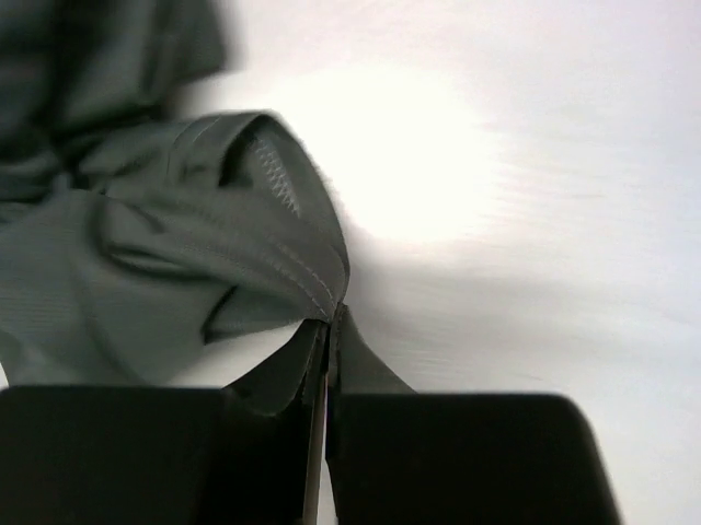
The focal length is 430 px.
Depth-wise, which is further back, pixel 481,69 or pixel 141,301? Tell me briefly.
Pixel 481,69 is the farther one.
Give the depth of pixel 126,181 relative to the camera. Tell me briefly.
Estimated at 6.7 in.
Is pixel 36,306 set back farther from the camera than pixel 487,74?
No.
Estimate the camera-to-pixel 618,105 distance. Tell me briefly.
Roughly 7.3 in.
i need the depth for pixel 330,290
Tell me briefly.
Around 5.7 in.
